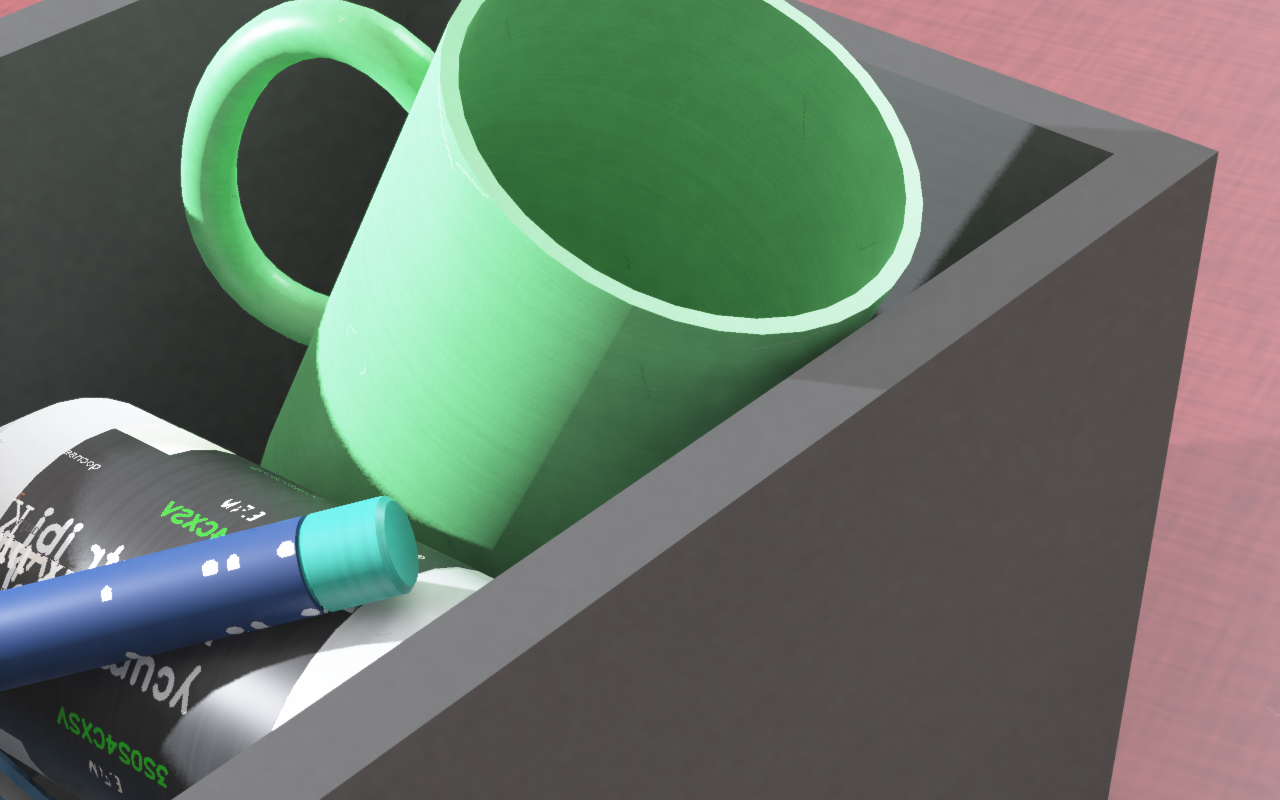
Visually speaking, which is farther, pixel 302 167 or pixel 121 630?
pixel 302 167

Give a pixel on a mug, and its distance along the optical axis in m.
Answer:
(508, 324), 0.395 m

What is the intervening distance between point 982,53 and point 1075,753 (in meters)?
0.407

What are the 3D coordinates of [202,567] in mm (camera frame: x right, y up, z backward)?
(-65, -25, -377)

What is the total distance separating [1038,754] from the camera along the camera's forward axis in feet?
1.625

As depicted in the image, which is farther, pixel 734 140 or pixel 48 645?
pixel 734 140

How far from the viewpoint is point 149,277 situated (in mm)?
524

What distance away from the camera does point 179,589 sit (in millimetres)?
377

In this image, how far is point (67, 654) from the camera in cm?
38.3

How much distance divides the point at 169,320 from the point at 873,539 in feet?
0.632

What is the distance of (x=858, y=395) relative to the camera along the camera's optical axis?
38.4 centimetres

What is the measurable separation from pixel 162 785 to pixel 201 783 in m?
0.084

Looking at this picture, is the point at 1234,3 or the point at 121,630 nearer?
the point at 121,630

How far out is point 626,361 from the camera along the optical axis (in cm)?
39.1

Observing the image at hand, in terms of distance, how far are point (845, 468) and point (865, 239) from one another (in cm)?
6.1

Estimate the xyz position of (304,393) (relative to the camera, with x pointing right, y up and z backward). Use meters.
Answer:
(-0.060, 0.001, -0.454)

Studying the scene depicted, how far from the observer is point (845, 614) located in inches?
15.89

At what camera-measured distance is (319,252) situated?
563mm
